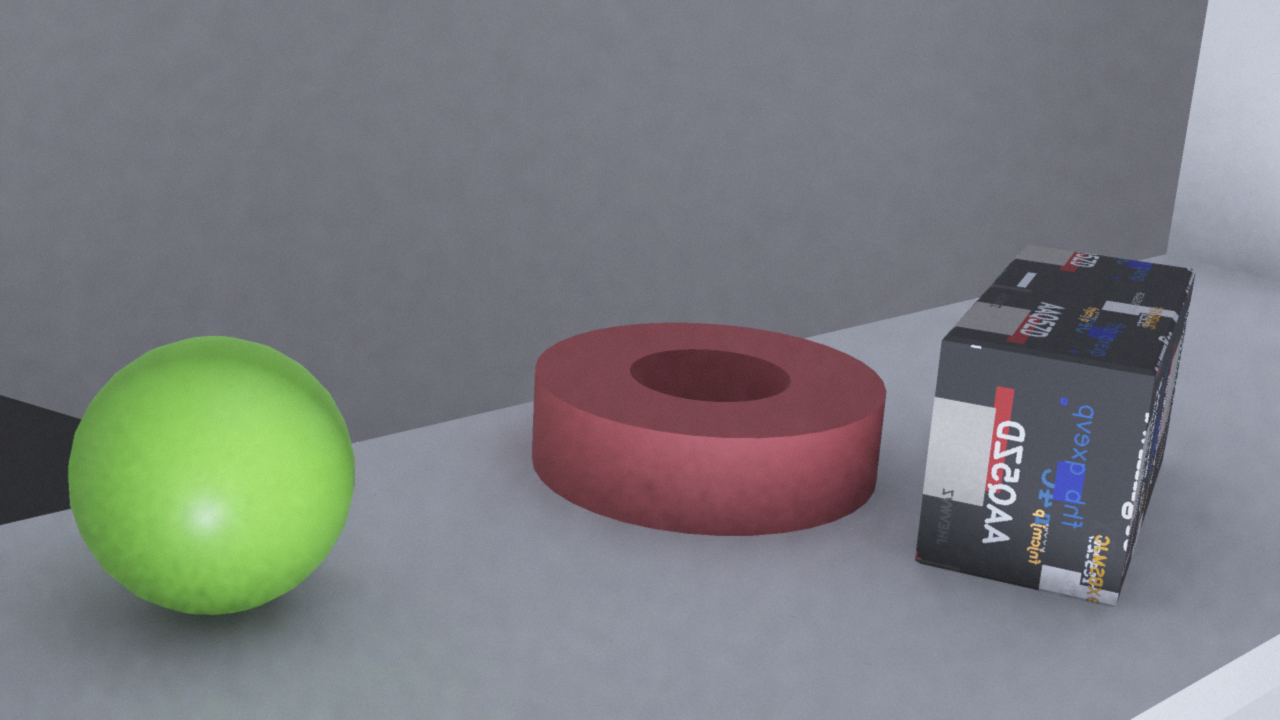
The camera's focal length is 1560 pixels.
The ball at 211,475 is at a depth of 22cm.
From the camera's viewpoint, the farther of the surface at 1022,96 and the surface at 425,554 is the surface at 1022,96.
The segment joining the box at 1053,422 and the ball at 211,475 has a length of 13cm.
The z-distance from the camera to the surface at 182,453 is 22cm.
The distance separating the surface at 1022,96 and the surface at 411,212 is roughly 132cm.
